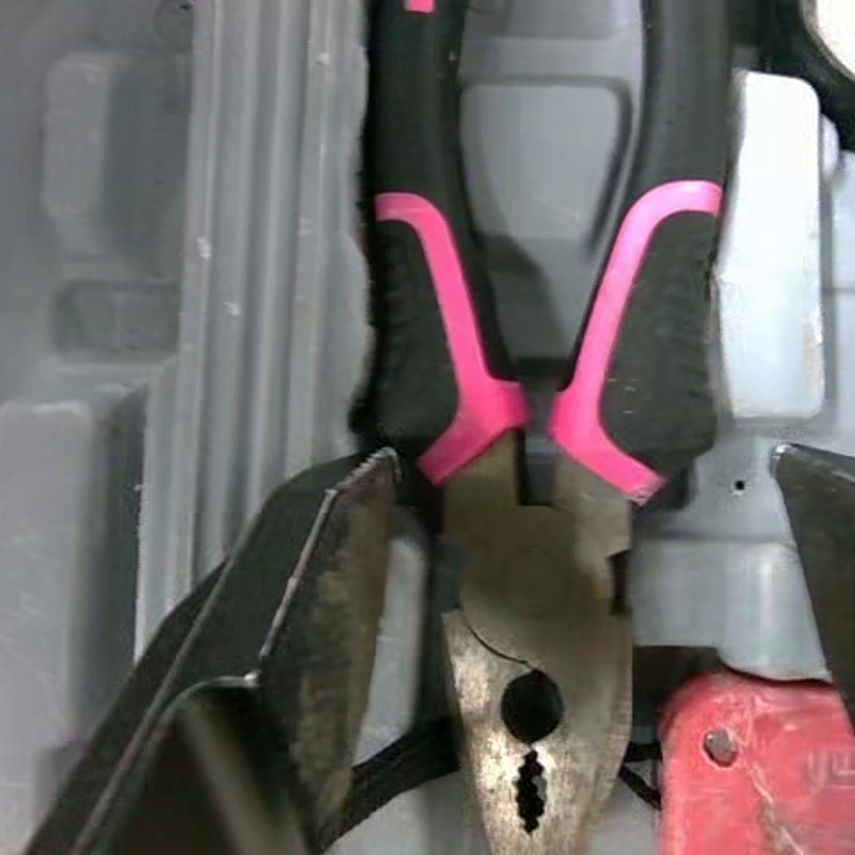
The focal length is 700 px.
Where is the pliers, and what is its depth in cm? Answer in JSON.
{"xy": [540, 640], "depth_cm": 9.6}
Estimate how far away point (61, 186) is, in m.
0.104
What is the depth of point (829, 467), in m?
0.089
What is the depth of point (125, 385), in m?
0.103
